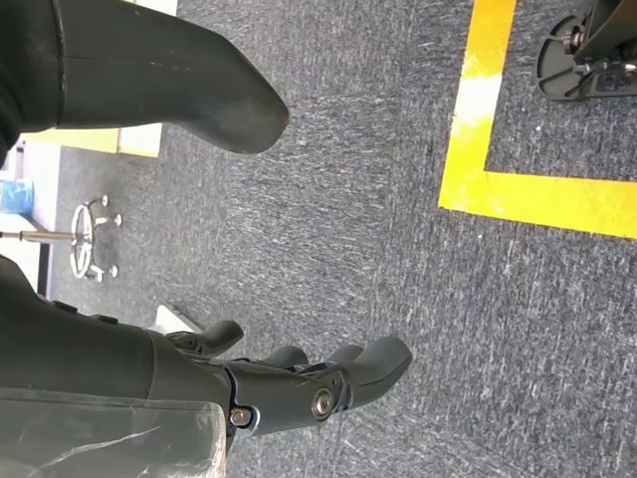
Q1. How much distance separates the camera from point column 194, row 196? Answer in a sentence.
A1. Point column 194, row 196 sits about 122.7cm away.

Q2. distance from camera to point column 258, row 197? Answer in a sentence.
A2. The camera is 99.6cm from point column 258, row 197.

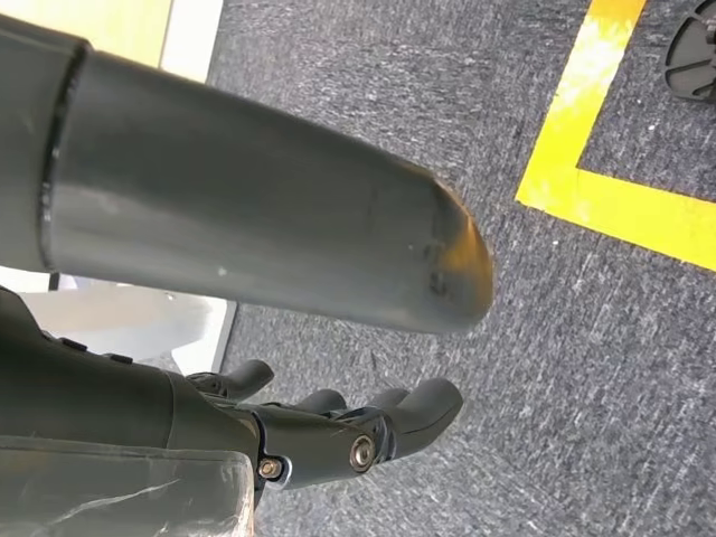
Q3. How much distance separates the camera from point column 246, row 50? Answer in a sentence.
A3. Point column 246, row 50 sits about 119.6cm away.

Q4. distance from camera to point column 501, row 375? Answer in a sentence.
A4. The camera is 64.9cm from point column 501, row 375.

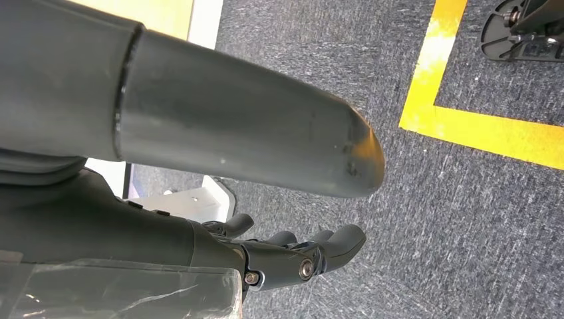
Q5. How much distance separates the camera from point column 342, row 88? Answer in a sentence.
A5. Point column 342, row 88 sits about 75.3cm away.

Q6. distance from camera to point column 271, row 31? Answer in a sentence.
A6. The camera is 101.2cm from point column 271, row 31.

